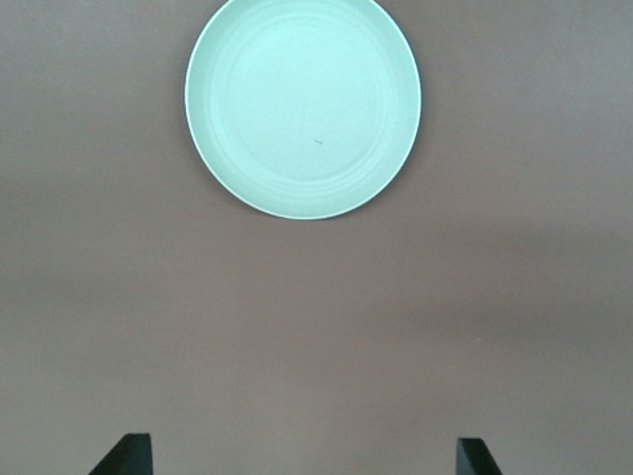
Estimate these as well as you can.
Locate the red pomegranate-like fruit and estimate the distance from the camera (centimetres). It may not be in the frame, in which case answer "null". null
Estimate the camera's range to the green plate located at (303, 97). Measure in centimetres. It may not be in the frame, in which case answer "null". 52.1
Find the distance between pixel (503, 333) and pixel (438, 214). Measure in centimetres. 16.5
